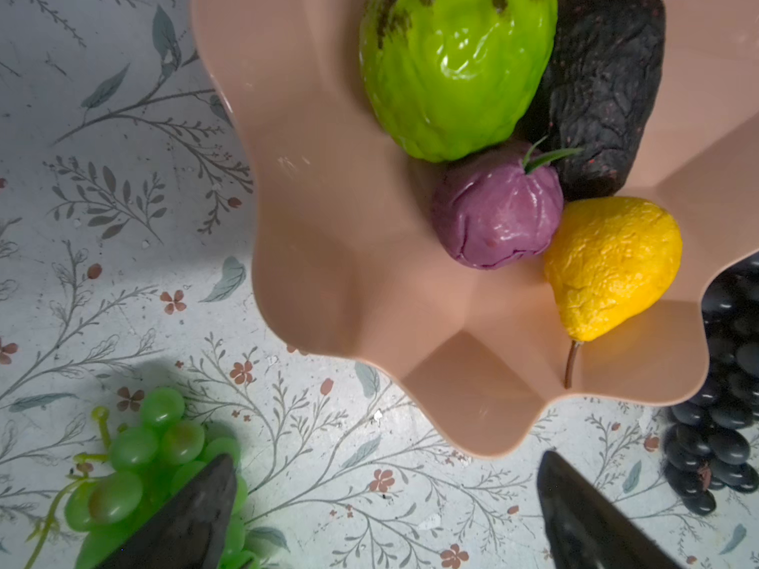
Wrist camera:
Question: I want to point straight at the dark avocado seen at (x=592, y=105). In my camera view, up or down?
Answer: Shift up, then it points at the dark avocado seen at (x=592, y=105).

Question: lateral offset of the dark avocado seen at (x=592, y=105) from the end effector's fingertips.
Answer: Maybe 3 in right.

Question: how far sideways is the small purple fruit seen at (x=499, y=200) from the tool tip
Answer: Just about 2 in right.

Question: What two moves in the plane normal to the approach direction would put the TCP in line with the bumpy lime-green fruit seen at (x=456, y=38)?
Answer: You'd go 1 in right and 4 in up.

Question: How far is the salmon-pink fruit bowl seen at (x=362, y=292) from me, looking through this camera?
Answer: Approximately 6 in.

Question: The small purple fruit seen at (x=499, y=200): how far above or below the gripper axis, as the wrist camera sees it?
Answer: Go 2 in up.

